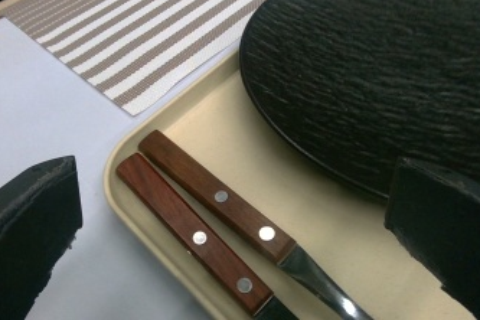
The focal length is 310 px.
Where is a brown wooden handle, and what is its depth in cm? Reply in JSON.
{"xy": [232, 209], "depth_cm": 14.0}
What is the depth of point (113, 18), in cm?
28.4
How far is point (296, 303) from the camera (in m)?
0.130
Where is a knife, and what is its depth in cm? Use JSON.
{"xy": [214, 193], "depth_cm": 14.7}
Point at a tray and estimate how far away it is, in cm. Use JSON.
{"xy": [209, 120], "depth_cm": 19.2}
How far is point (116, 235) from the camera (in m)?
0.160
